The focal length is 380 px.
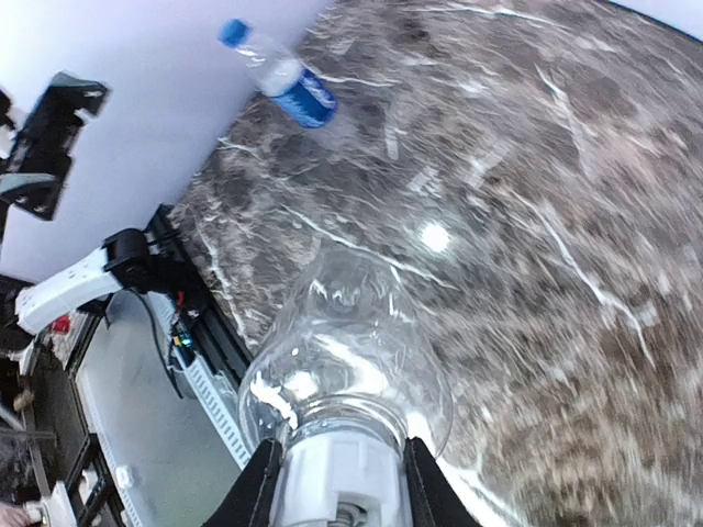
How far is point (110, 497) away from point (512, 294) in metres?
0.863

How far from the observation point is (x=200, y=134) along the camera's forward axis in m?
0.691

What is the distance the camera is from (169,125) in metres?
0.640

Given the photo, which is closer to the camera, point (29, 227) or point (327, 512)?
point (327, 512)

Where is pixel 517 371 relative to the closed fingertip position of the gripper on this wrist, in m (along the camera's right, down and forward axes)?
(0.169, 0.051, 0.229)

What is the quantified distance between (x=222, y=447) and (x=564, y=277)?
488 millimetres

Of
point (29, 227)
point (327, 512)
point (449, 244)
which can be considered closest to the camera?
point (327, 512)

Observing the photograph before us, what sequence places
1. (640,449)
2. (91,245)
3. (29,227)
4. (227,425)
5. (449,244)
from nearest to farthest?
(640,449)
(449,244)
(227,425)
(29,227)
(91,245)

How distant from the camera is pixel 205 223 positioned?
62.6 cm

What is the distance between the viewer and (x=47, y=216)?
0.275 meters

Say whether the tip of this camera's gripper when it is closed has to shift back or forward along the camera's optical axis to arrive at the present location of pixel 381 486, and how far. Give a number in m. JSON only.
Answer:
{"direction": "back", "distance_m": 0.023}

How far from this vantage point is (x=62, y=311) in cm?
48.4

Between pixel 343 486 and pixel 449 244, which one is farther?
pixel 449 244

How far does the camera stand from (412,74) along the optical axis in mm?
479

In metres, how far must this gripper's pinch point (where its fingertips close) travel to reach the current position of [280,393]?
0.027

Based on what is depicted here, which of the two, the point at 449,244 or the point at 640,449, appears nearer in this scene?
the point at 640,449

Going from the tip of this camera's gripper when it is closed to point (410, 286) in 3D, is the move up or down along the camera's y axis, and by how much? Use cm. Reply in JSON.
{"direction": "up", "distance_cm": 2.8}

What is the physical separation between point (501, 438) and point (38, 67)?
2.685ft

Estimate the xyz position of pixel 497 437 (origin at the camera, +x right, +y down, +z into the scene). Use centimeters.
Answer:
(15.0, 16.7, 31.5)

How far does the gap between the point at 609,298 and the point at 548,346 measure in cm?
7.6

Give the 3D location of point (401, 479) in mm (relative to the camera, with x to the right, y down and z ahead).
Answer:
(14, 50, 76)

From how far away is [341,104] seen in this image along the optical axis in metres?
0.532

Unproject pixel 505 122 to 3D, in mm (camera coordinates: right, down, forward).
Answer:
(193, -166, 390)

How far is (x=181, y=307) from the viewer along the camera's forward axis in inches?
22.80

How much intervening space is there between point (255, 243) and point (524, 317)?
1.250 ft

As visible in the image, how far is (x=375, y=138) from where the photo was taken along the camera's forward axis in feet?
1.581

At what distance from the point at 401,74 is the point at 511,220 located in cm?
27.5
